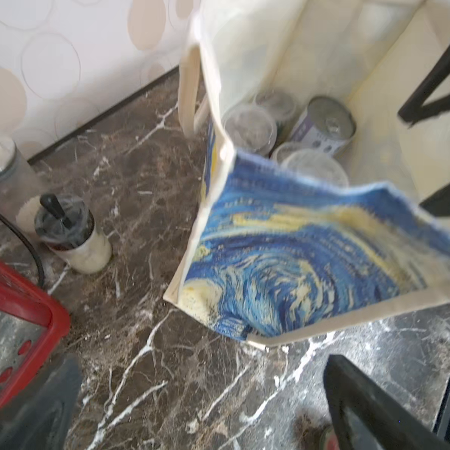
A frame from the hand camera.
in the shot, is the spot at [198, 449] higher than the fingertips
No.
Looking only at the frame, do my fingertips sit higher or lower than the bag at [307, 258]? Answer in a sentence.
In the frame, the fingertips appear lower than the bag at [307, 258].
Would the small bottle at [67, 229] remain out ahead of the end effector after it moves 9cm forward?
yes
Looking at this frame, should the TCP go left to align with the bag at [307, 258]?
no
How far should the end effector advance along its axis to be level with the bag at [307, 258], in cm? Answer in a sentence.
The bag at [307, 258] lies ahead of the gripper tips, along the gripper axis, by 10.4cm.
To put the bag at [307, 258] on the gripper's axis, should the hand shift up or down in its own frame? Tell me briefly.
You'd move down.
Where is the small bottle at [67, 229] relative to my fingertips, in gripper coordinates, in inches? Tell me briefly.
Shift 6.1in to the left, 2.1in down and 7.8in forward.
